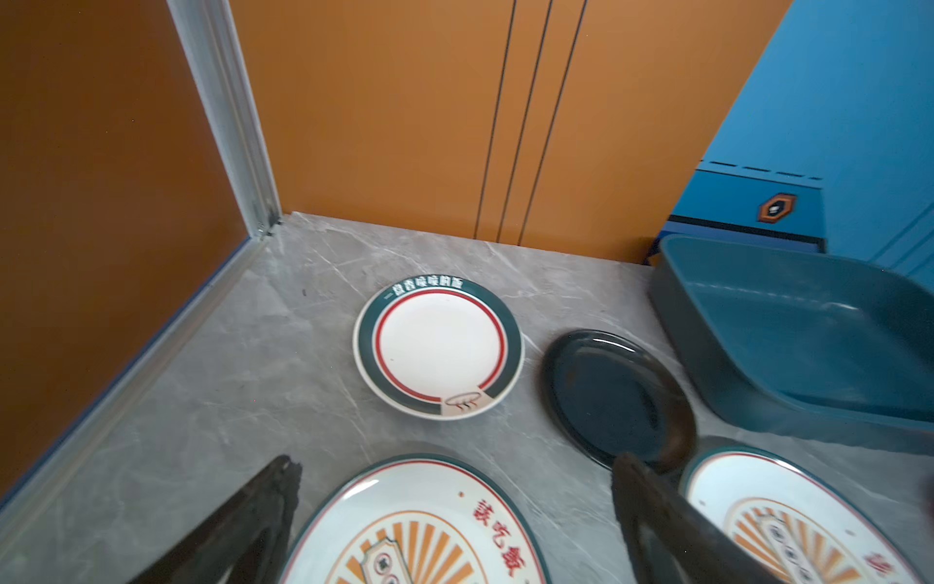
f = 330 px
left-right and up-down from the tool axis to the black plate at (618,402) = Right 17 cm / down 16 cm.
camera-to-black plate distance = 34 cm.
